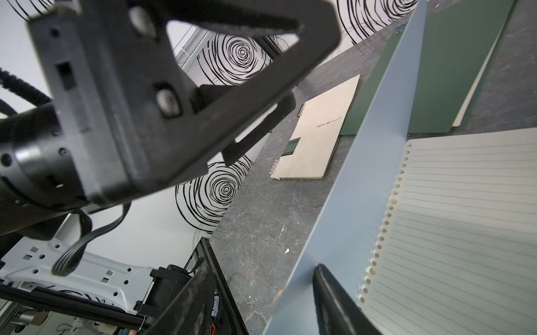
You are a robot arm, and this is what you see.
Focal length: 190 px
<question>Viewed upside down, would the dark green notebook at x=463, y=29 look lower in the photo than the cream notebook at x=450, y=279?</question>
<answer>Yes.</answer>
<question>Suppose scene points in front of the lens get negative z values. Which object's z is the maximum of the two, the dark green notebook at x=463, y=29 or the cream notebook at x=450, y=279?</question>
<answer>The cream notebook.</answer>
<question>Drag the dark green notebook at x=463, y=29 horizontally toward the nearest side edge of the frame. Which of its sides is at the front, right or left?</question>
<answer>Right.</answer>
